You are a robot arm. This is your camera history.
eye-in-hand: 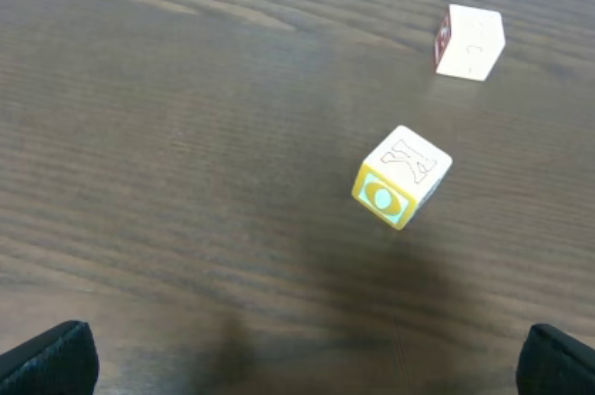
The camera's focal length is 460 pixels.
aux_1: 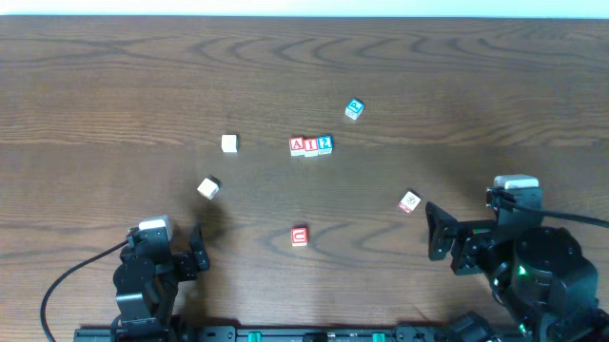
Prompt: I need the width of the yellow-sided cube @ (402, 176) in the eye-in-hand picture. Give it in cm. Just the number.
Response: 3.2

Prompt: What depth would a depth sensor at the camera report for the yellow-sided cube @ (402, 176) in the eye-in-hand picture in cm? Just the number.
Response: 20.0

